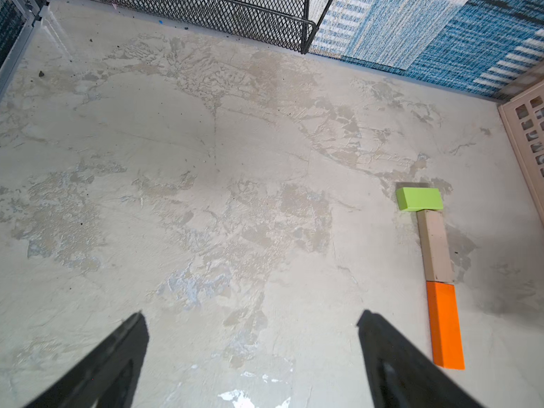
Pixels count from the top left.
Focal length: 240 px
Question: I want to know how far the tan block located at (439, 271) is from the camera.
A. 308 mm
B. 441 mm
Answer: A

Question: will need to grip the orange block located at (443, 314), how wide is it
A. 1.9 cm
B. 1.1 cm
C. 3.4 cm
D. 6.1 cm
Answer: C

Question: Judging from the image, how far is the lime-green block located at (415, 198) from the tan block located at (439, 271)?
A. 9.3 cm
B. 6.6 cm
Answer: A

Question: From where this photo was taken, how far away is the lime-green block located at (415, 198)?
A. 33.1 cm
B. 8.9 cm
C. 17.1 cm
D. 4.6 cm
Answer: A

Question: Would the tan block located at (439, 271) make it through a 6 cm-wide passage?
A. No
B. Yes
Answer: B

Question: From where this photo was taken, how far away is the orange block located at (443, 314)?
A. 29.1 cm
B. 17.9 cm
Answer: A

